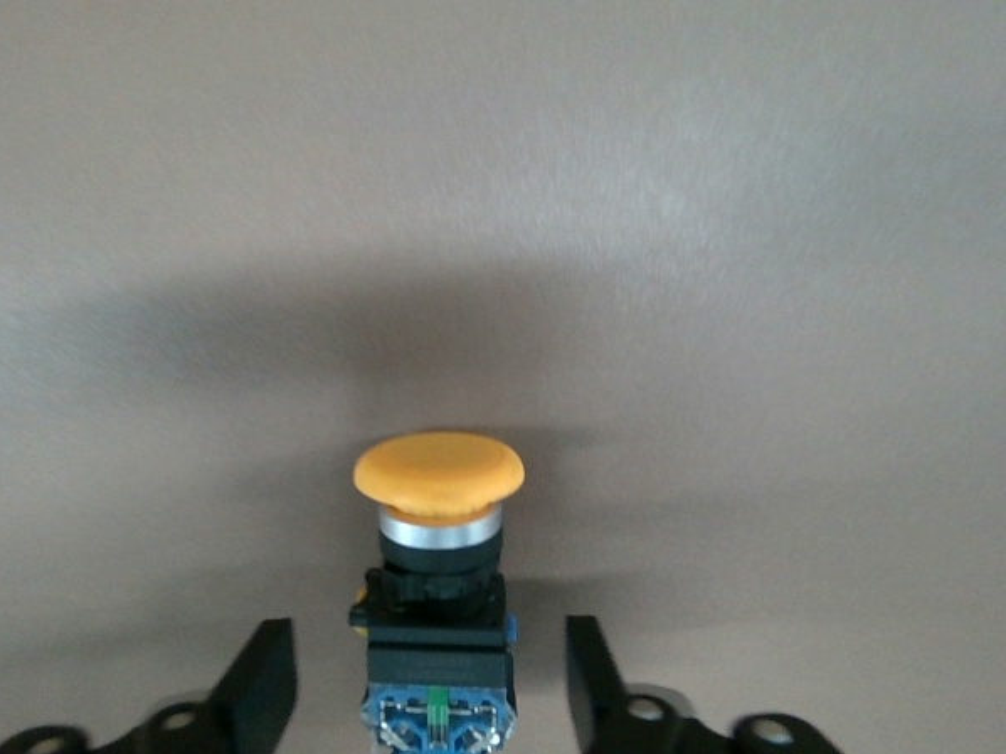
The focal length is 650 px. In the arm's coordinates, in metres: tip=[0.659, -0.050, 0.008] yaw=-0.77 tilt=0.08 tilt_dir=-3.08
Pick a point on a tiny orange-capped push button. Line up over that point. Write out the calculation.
Tiny orange-capped push button: at (436, 598)
Going straight down, the gripper lands at: (428, 643)
Gap right in the picture ≈ 0.004 m
Gap up in the picture ≈ 0.019 m
Picture right, in the arm's axes = (cos(yaw), sin(yaw)) = (cos(-0.77), sin(-0.77)) = (0.718, -0.696)
Picture up, in the arm's axes = (-sin(yaw), cos(yaw)) = (0.696, 0.718)
Move = gap right × picture right + gap up × picture up = 0.004 × (0.718, -0.696) + 0.019 × (0.696, 0.718) = (0.016, 0.011) m
Goal = tip + move = (0.659, -0.050) + (0.016, 0.011) = (0.675, -0.039) m
Distance to move = √(0.016² + 0.011²) = 0.019 m
Lined up before moving (within 0.02 m)? 0.019 < 0.02, so yes
